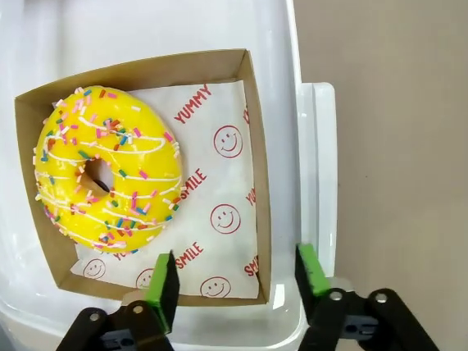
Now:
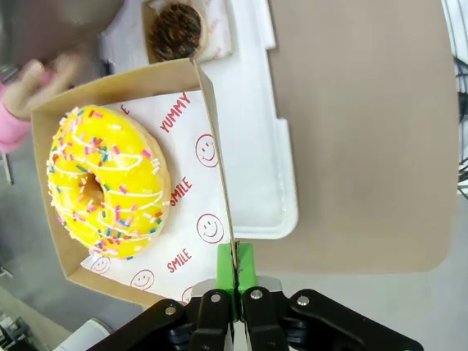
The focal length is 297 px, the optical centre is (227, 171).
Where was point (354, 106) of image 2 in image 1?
[456, 73]
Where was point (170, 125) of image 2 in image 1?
moved
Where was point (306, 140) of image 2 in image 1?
[361, 144]
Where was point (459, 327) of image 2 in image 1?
out of view
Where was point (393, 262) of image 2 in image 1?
[455, 349]
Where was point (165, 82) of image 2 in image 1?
moved
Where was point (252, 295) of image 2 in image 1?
on the gripper
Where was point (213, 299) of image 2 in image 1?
on the gripper
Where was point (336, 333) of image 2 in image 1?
on the gripper
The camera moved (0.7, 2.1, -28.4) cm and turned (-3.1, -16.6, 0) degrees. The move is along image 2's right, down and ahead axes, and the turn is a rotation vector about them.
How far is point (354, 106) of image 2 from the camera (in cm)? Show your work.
Same point in image 1: (456, 73)
Lens distortion: too large to triangulate
Depth by eye ~ 37.5 cm
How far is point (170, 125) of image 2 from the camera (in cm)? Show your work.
Same point in image 1: it moved, so can't triangulate
Depth by eye ~ 17.2 cm
